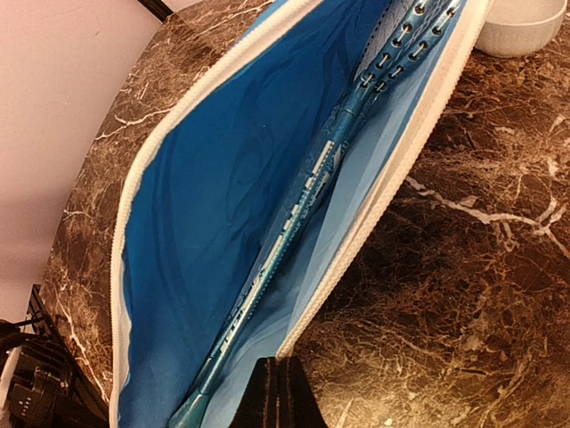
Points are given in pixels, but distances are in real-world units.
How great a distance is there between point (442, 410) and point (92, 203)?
538mm

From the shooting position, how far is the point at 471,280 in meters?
0.17

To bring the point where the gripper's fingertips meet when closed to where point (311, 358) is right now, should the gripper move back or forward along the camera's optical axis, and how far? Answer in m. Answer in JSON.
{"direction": "forward", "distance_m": 0.112}

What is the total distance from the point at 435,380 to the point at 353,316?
0.243ft

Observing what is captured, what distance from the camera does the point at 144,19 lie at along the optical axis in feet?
1.99

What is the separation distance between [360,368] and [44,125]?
2.237 ft

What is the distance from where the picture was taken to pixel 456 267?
0.580ft

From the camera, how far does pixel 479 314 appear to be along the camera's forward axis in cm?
15.9

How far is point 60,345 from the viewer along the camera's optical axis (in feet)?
1.27

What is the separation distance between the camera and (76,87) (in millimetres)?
525

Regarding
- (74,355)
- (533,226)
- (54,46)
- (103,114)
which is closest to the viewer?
(533,226)

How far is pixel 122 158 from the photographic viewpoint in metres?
0.44

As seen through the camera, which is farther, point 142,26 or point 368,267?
point 142,26

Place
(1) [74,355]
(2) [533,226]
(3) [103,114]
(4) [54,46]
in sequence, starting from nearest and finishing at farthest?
1. (2) [533,226]
2. (1) [74,355]
3. (4) [54,46]
4. (3) [103,114]

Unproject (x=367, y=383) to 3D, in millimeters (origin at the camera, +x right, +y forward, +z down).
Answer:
(62, 180, 115)

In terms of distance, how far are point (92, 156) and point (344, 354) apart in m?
0.56

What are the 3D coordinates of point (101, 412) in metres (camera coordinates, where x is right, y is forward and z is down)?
(-0.230, 0.295, 0.258)

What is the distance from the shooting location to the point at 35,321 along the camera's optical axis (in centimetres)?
43.3

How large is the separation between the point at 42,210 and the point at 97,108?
0.26 m

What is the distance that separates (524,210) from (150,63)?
2.071 feet

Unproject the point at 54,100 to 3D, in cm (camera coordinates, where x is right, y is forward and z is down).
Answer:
(-46.5, 49.2, -23.9)

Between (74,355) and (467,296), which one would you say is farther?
(74,355)

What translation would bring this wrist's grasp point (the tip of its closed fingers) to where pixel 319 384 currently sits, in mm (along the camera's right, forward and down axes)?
(30, 102, 70)

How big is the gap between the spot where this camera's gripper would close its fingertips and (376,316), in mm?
122

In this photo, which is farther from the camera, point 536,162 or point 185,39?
point 185,39

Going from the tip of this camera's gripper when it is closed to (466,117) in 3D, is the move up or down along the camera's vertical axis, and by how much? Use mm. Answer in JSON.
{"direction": "up", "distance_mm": 129}

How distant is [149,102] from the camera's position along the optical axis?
460 millimetres
